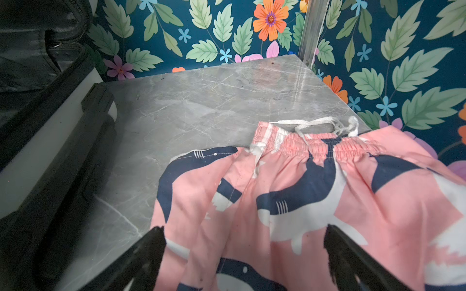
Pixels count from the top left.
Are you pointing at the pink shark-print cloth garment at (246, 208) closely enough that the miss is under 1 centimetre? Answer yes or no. no
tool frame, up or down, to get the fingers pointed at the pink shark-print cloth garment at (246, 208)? down
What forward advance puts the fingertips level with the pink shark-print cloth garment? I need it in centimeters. 4.9 centimetres
